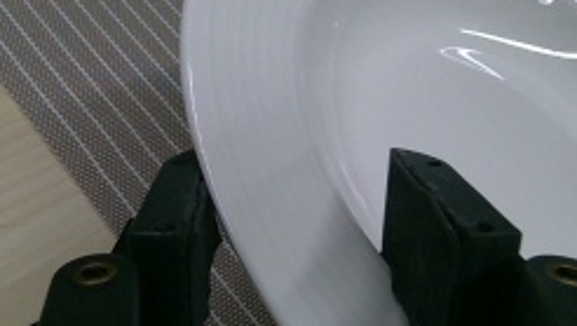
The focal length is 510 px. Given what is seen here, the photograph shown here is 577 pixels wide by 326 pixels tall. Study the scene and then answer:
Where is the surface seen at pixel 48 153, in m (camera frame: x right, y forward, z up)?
(-0.108, 0.222, 0.004)

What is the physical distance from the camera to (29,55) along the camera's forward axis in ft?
0.813

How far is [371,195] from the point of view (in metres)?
0.146

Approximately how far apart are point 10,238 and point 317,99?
0.138 meters

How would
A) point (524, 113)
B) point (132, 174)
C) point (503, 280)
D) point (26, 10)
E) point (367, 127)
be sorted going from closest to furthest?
point (503, 280) < point (367, 127) < point (524, 113) < point (132, 174) < point (26, 10)

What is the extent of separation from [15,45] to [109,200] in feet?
0.327

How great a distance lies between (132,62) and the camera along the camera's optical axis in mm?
272

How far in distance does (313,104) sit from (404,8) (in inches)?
2.69

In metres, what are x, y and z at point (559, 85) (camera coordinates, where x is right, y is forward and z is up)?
(0.097, 0.189, 0.028)

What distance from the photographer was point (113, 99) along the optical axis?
25.2cm

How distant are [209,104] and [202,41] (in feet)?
0.046

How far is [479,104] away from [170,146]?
0.471ft

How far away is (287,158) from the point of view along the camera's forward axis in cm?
9.7

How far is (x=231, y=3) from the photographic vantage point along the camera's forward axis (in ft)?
0.358

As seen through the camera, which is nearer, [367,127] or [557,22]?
[367,127]

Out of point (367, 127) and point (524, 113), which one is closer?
point (367, 127)

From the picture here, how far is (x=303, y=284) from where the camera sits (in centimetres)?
8.7

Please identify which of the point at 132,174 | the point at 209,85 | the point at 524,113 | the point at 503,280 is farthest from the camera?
the point at 132,174

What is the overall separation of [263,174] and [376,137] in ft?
0.239

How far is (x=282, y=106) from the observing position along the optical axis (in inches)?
4.01

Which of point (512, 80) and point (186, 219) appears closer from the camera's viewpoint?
point (186, 219)

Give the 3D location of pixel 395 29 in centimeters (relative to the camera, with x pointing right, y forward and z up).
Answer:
(3.5, 17.3, 4.5)

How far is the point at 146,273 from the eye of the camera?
0.074 metres
